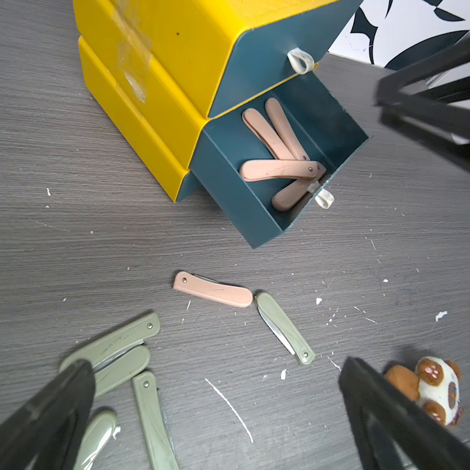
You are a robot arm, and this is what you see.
1. Estimate the straight-line distance from the gripper tips to the drawer located at (329, 134).
Around 322 mm to the drawer located at (329, 134).
2. Does the olive-green knife located at (275, 317) lie closer than 600 mm to the tips of the claw? Answer yes or no.
Yes
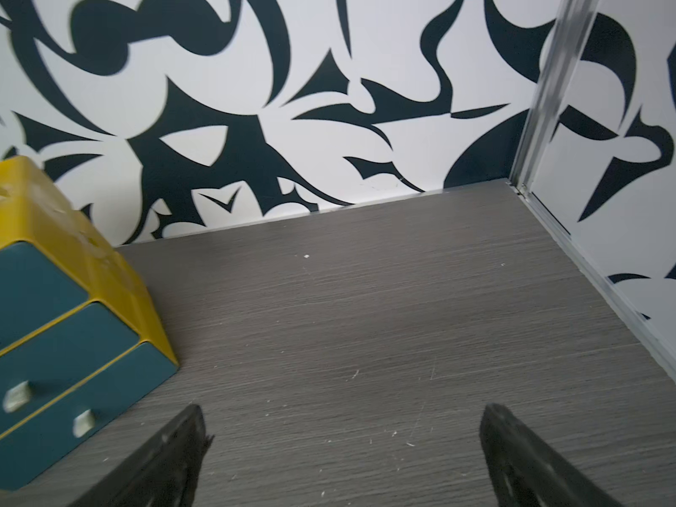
3. Estimate the straight-line distance from the gripper tips to the bottom teal drawer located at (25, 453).
Around 418 mm to the bottom teal drawer.
